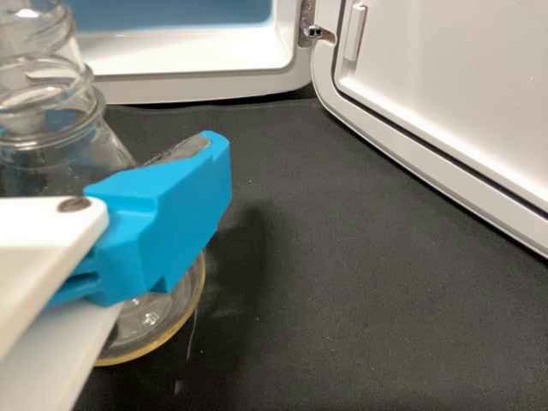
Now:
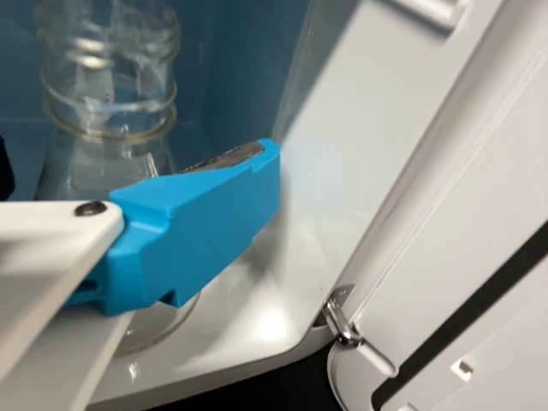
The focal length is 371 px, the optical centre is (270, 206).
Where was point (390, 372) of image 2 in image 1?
[334, 42]
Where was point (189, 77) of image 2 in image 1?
out of view
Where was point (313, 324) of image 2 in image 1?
[298, 43]
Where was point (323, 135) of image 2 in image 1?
out of view
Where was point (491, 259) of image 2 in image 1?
out of view
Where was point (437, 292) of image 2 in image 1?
out of view
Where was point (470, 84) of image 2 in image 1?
out of view
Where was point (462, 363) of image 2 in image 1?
[359, 3]
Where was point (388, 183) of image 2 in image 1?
out of view
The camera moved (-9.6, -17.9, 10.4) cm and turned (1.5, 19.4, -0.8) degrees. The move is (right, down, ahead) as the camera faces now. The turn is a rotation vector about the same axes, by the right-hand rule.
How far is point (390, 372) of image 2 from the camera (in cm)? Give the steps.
Same point in image 1: (334, 42)
Lens distortion: small
Without the rotation = (334, 42) rotated by (-1.5, -19.4, 0.8) degrees = (209, 54)
Disparity in y = 54 - 372 = -318 px
Pixels from centre = 54 - 206 = -152 px
Depth = (focal length × move down - pixels from centre × move ahead) / disparity = (371 × (-17.9) - (-152) × 10.4) / (-318) = (-6640.9 - (-1580.8)) / (-318) = -5060.1 / (-318) = 15.9 cm
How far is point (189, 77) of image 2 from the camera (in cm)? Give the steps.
Same point in image 1: out of view, so can't triangulate
Depth by eye ≈ 26.3 cm
